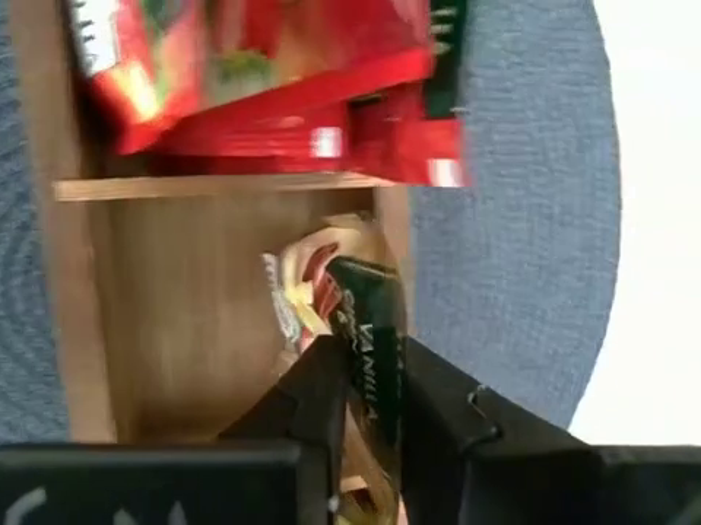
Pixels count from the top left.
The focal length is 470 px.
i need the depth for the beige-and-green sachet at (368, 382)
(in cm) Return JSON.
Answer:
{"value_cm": 8.0}
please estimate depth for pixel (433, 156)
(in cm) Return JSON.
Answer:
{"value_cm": 7.7}
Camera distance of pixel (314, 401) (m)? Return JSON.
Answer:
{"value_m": 0.068}
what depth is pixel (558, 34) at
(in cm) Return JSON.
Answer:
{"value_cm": 17.4}
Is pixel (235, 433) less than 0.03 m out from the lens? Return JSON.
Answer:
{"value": false}
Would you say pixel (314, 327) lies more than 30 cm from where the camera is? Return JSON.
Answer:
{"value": false}
